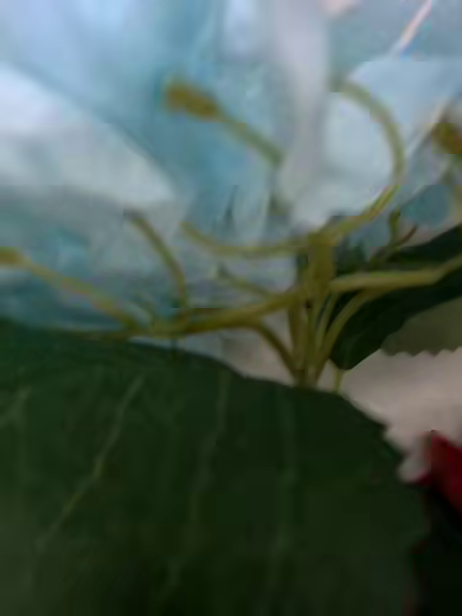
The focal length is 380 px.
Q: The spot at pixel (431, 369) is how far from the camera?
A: 122 mm
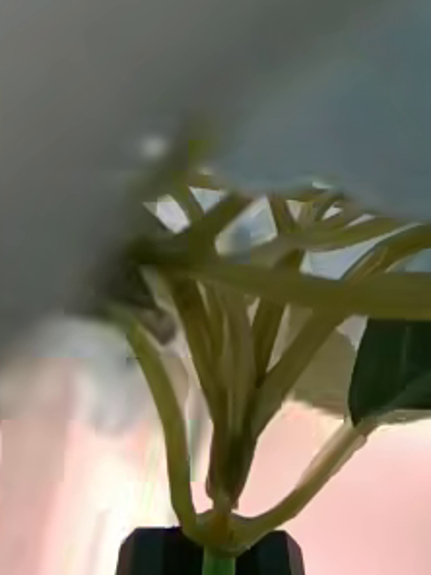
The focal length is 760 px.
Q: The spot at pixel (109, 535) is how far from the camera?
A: 357 mm
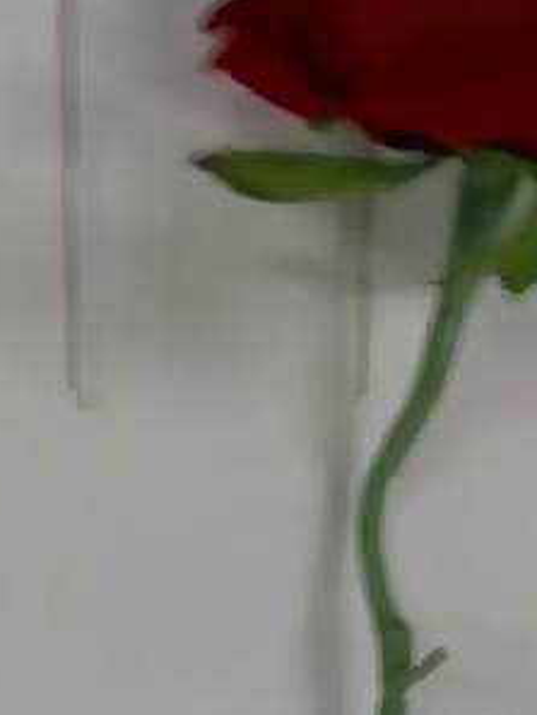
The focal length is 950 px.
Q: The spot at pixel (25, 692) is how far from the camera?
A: 164 mm
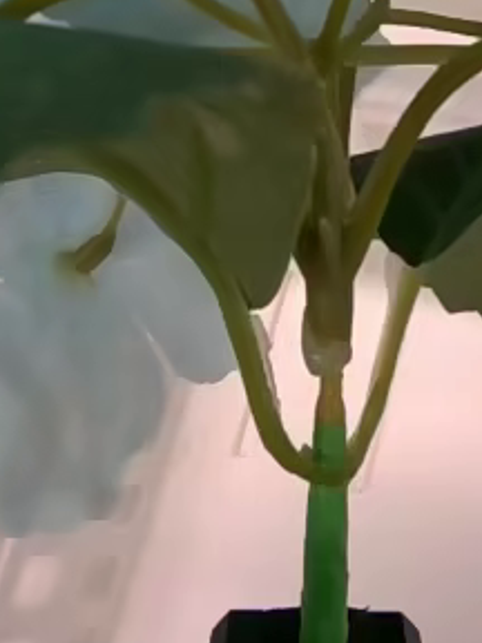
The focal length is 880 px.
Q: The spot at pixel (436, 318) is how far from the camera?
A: 331 mm
